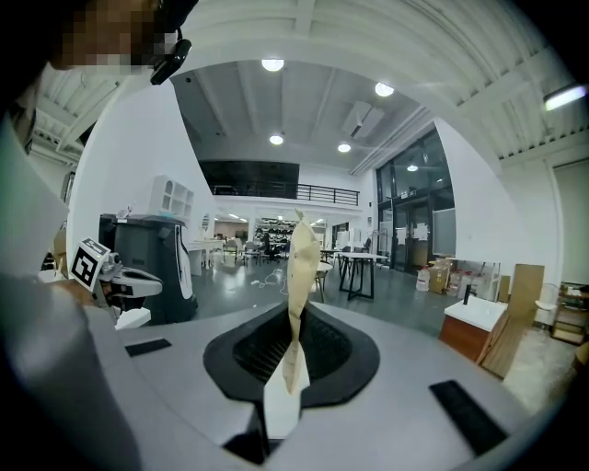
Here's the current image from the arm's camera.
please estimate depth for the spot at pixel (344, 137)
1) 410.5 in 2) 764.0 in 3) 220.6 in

3

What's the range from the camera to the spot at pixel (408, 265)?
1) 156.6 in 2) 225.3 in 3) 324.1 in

1

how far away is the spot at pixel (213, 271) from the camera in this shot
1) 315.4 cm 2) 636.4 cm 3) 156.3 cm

1

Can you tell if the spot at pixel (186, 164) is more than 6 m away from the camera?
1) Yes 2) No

2

